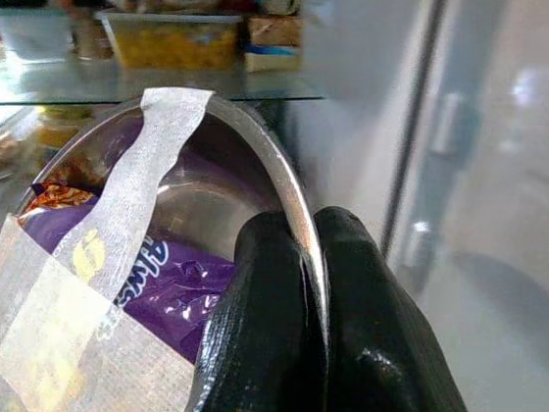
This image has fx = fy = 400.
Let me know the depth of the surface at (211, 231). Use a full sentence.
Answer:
The range from the camera to the surface at (211, 231) is 0.145 m.
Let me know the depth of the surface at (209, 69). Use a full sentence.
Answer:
The range from the camera to the surface at (209, 69) is 0.482 m.
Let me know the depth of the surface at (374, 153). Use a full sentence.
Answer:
The range from the camera to the surface at (374, 153) is 0.317 m.
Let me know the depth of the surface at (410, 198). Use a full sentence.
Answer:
The range from the camera to the surface at (410, 198) is 0.263 m.
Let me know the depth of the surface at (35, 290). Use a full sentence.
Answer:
The range from the camera to the surface at (35, 290) is 0.130 m.
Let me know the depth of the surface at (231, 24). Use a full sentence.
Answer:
The range from the camera to the surface at (231, 24) is 0.453 m.
